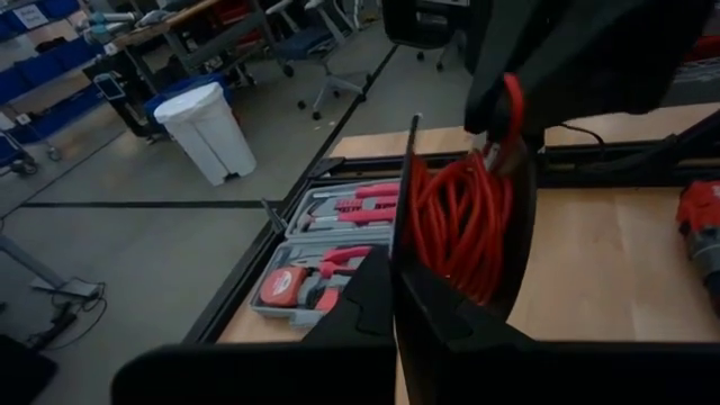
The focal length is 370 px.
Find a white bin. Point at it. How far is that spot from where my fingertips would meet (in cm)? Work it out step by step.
Where the fingertips would meet: pixel (396, 269), depth ≈ 11.0 cm
White bin: pixel (196, 117), depth ≈ 229.1 cm
Ahead = object depth - fingertip depth = 229.1 - 11.0 = 218.1 cm
Right of the fingertips ≈ -105.9 cm
Down from the fingertips ≈ -57.6 cm
Total distance = √(ahead² + right² + down²) = √(218.1² + (-105.9)² + (-57.6)²) = 249.2 cm
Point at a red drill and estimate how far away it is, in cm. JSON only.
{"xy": [699, 209], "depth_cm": 34.7}
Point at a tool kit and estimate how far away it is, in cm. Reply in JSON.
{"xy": [311, 268], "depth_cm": 50.9}
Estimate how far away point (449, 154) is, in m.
0.612
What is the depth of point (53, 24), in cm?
479.7
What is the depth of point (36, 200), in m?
3.720
